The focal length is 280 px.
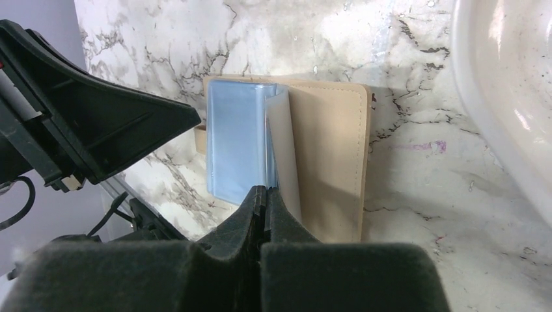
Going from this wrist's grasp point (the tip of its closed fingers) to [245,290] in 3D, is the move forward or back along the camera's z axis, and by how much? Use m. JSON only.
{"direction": "back", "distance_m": 0.092}

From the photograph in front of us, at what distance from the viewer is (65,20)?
0.470 metres

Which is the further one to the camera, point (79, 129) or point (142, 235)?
point (142, 235)

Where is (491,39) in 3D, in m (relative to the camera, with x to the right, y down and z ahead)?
(0.082, -0.045, 0.107)

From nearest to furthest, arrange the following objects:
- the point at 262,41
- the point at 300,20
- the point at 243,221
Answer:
the point at 243,221
the point at 300,20
the point at 262,41

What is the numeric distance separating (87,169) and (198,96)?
0.110 meters

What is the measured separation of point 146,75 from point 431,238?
320 mm

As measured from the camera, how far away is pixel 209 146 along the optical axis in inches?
8.76

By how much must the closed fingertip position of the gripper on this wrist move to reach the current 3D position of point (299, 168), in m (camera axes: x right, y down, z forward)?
(0.019, -0.012, 0.029)

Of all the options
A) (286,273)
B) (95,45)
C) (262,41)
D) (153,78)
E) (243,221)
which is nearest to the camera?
(286,273)

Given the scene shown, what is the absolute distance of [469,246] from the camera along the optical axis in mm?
129

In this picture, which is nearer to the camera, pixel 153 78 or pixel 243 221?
pixel 243 221

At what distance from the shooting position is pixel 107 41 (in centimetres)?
38.0

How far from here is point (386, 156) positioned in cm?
14.7

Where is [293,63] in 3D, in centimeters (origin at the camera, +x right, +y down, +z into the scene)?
(1.0, -5.8, 17.4)

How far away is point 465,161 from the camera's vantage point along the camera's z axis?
0.123 meters

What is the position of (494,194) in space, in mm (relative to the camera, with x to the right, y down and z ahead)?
(92, 16, 118)

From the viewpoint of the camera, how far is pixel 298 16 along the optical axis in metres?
0.164

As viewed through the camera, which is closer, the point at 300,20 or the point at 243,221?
the point at 243,221

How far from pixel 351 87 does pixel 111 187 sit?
545mm

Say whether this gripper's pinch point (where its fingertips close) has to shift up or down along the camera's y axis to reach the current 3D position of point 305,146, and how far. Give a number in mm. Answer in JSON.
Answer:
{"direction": "up", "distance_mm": 26}

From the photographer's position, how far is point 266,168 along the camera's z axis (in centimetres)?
17.9

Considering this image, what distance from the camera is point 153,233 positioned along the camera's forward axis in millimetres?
384

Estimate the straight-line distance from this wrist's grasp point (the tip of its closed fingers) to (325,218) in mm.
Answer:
46

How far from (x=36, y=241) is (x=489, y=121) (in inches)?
28.45

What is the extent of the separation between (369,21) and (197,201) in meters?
0.244

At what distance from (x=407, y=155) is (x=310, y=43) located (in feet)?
0.270
